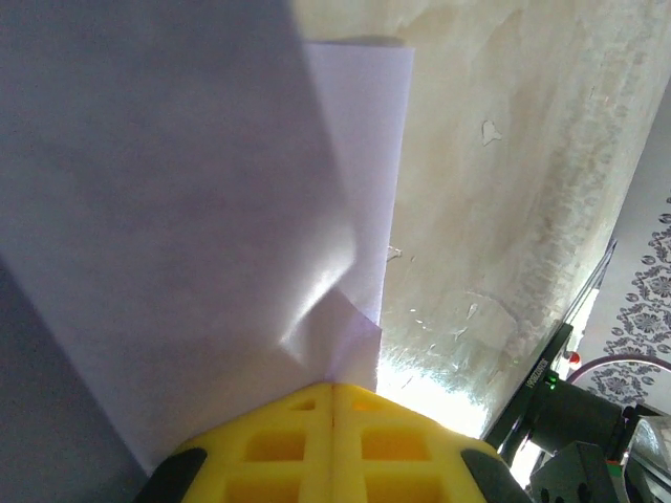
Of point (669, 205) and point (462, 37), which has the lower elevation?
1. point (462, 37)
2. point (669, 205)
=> 1. point (462, 37)
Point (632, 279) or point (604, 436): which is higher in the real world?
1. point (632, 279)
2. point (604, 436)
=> 2. point (604, 436)
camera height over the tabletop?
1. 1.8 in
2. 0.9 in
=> 1. 1.8 in
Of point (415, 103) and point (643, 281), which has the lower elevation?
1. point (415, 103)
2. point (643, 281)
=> 1. point (415, 103)
